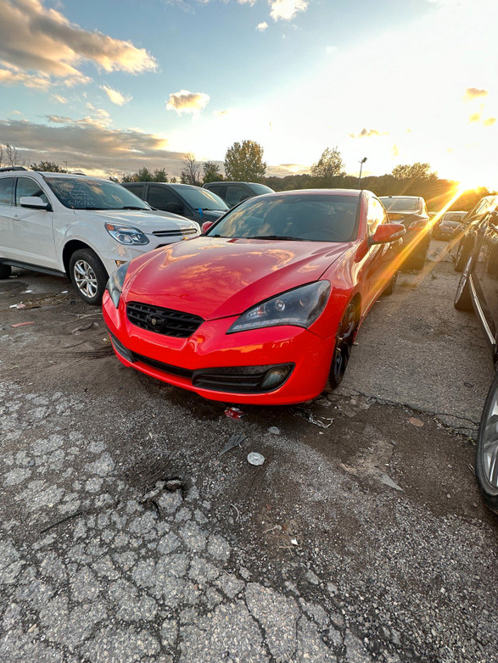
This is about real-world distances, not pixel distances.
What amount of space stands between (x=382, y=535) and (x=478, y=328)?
3516 mm

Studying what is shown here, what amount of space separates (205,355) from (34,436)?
1.25 m

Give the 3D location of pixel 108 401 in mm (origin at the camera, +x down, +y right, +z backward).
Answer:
(526, -1060, -2349)

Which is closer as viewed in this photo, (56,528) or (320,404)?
(56,528)

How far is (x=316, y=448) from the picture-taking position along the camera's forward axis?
6.45 feet

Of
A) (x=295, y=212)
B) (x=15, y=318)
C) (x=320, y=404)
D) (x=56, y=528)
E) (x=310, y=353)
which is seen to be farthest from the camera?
(x=15, y=318)

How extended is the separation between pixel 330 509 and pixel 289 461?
347 mm

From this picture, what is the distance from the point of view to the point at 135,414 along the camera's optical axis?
2.21 metres

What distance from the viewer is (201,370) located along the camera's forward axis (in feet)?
6.21

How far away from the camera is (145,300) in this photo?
2.11 meters

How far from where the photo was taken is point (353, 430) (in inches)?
84.4

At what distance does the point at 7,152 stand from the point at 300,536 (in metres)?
35.4

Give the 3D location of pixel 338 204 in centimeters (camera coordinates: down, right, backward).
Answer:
(-125, 88, -318)

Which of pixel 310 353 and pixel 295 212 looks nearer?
pixel 310 353

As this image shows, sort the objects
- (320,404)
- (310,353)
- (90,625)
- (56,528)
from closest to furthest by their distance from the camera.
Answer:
(90,625)
(56,528)
(310,353)
(320,404)

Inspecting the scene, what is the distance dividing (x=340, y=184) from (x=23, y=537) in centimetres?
5077

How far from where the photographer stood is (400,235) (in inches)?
126

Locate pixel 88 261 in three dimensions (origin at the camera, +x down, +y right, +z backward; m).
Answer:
(-0.94, -2.17, -4.24)

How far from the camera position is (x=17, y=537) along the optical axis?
1386 mm

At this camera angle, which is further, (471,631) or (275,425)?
(275,425)

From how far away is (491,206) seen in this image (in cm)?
411

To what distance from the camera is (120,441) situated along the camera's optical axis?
6.47 feet

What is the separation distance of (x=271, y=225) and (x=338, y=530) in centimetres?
254
